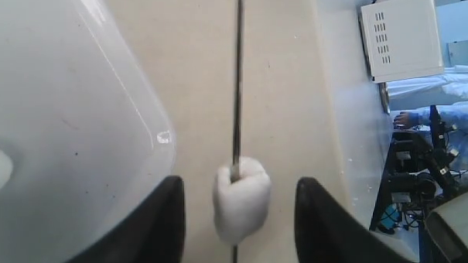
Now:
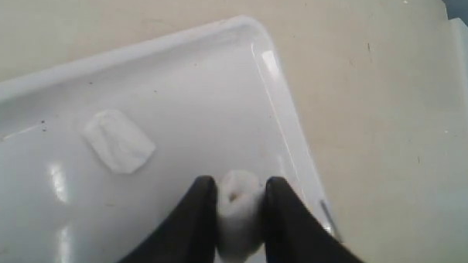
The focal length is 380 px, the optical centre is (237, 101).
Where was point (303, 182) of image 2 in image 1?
[133, 96]
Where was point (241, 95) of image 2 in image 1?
out of view
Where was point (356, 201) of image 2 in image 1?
[202, 109]
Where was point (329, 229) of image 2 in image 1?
[169, 139]
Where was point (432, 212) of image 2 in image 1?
[284, 111]
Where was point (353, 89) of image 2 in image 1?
out of view
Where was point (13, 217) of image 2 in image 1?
out of view
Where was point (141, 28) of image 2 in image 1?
out of view
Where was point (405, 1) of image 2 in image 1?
out of view
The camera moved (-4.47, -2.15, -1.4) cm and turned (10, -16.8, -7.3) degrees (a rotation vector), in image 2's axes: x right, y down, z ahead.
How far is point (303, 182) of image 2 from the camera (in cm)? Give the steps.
Same point in image 1: (133, 96)
Lens distortion: small
Without the rotation = (133, 96) rotated by (-10, 16.8, 7.3) degrees = (244, 156)
Parallax in x = 244 − 303 = -59 px
Pixels from centre = 244 − 237 = 7 px
Depth = (focal length × move right − pixels from centre × move ahead) ÷ parallax = (380 × (-4.47) − 7 × (-1.4)) ÷ (-59) = (-1698.6 − (-9.8)) ÷ (-59) = -1688.8 ÷ (-59) = 28.6 cm
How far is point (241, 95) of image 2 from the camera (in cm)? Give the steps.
Same point in image 1: out of view, so can't triangulate
Depth ≈ 25.0 cm
